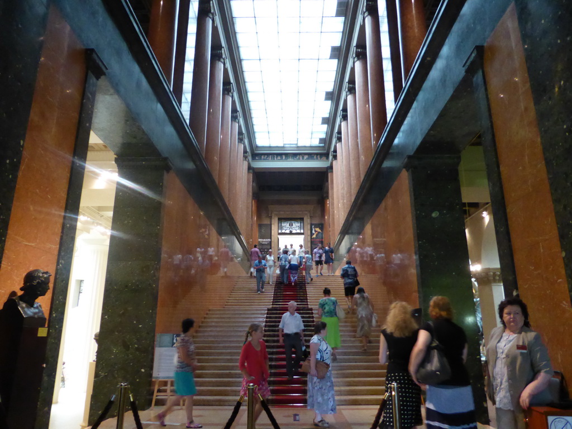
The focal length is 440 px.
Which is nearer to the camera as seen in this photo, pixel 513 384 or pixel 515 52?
pixel 513 384

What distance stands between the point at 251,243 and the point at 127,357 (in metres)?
20.2

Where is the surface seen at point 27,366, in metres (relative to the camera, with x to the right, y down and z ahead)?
(-2.07, 1.21, 3.51)

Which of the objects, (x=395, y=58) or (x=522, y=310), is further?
(x=395, y=58)

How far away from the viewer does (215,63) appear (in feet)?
50.0

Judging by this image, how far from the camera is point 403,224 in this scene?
8234 mm

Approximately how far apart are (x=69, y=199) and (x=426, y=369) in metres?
3.84

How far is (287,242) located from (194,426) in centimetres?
2803

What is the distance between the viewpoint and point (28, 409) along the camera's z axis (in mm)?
3537

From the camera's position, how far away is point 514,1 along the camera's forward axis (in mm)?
4262

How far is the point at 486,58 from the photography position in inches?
196

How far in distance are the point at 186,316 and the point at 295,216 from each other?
23974mm

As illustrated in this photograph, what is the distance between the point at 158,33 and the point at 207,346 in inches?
253

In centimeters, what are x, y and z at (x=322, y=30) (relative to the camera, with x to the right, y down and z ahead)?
(131, -667, 1592)

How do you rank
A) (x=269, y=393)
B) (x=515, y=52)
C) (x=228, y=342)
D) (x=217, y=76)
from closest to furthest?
(x=515, y=52) → (x=269, y=393) → (x=228, y=342) → (x=217, y=76)

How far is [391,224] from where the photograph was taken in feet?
30.3

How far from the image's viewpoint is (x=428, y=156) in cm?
777

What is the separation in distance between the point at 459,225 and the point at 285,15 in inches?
417

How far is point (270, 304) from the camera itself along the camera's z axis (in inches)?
488

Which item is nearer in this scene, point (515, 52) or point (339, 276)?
point (515, 52)

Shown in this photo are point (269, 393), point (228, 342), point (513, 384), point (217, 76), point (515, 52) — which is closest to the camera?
point (513, 384)

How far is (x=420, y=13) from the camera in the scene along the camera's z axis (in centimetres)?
873

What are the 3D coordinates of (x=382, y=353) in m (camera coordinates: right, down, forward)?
(0.89, 1.28, 4.05)
